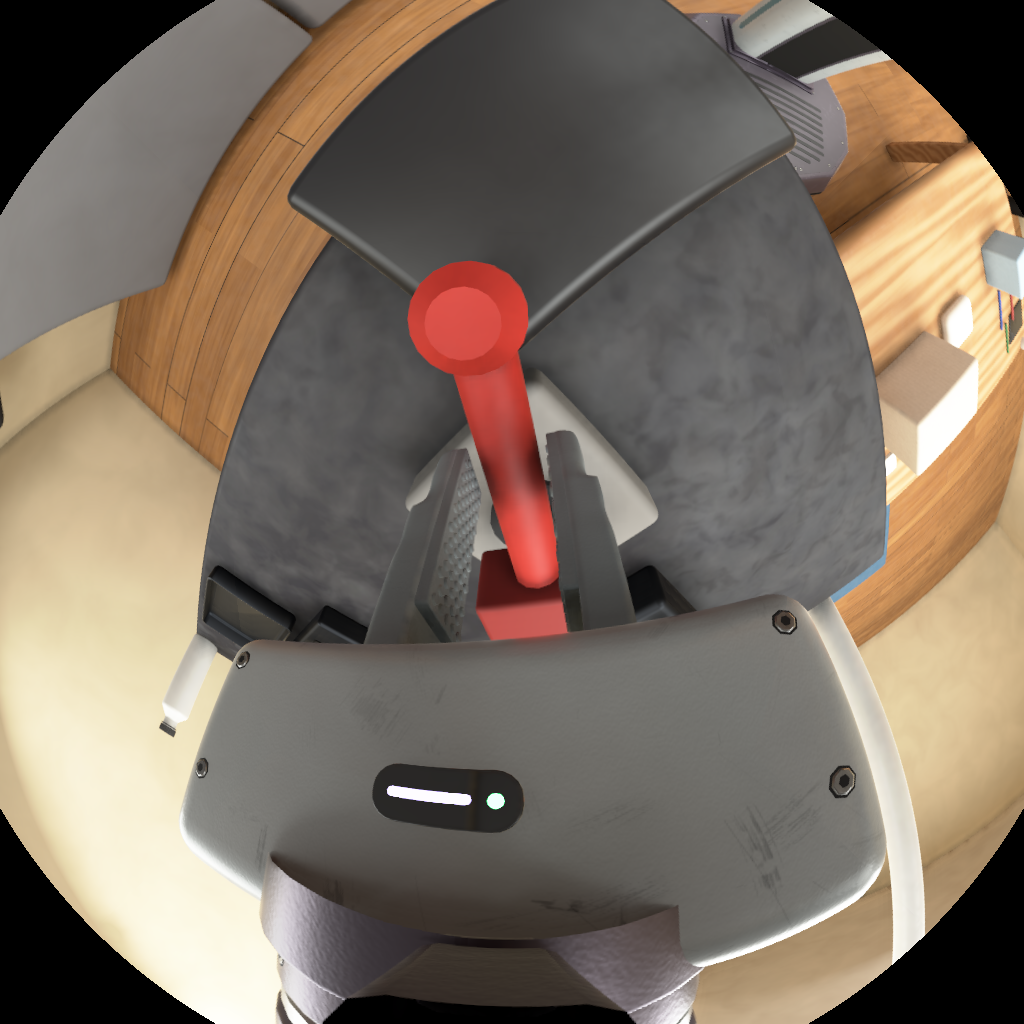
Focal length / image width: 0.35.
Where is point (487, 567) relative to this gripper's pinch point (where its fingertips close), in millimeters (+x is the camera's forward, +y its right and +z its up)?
(32, -12, -54)

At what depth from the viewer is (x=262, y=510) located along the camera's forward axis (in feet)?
0.918

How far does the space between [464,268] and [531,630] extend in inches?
5.93

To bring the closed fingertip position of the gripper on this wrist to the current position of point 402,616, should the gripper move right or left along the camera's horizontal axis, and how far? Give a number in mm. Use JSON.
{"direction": "left", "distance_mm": 24}

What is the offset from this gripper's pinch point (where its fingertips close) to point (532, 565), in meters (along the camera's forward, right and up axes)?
(0.005, 0.008, -0.049)

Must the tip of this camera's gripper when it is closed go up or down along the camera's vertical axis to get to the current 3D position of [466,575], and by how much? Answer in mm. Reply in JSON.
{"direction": "down", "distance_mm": 45}

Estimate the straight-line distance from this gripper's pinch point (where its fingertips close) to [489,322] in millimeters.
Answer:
66

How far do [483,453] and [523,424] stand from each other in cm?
1.7

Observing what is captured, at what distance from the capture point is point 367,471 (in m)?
0.252

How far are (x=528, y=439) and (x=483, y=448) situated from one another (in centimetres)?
1.5

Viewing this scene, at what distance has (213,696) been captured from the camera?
2.337ft

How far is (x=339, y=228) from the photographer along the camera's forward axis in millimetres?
111

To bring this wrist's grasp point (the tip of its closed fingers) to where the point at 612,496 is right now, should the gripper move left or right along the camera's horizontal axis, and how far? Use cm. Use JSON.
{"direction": "right", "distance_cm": 6.1}

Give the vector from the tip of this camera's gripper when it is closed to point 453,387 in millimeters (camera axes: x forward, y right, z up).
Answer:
(68, -37, 52)

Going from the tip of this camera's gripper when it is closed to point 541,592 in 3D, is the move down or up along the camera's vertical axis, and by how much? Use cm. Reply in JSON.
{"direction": "down", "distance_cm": 6.2}

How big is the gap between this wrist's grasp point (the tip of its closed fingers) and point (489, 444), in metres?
0.030

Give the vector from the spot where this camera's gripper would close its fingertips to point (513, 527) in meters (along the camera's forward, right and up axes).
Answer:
(-0.007, 0.000, -0.032)

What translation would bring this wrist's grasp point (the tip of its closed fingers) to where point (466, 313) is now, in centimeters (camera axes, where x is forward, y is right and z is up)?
(-6.4, -1.2, 2.4)

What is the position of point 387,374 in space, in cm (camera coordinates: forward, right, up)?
(20.6, -7.9, 8.7)

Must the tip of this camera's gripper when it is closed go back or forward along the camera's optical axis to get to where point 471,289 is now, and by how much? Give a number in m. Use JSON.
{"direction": "back", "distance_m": 0.068}
